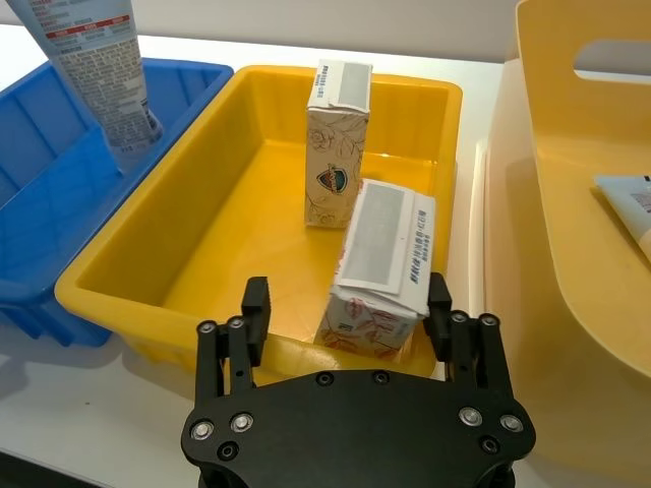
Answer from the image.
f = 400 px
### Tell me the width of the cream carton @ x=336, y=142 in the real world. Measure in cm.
Close to 3.1 centimeters.

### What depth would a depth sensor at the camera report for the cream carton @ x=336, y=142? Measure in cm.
Roughly 21.7 centimeters from the viewpoint.

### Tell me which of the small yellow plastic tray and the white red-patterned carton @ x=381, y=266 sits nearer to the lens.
The white red-patterned carton is nearer the lens.

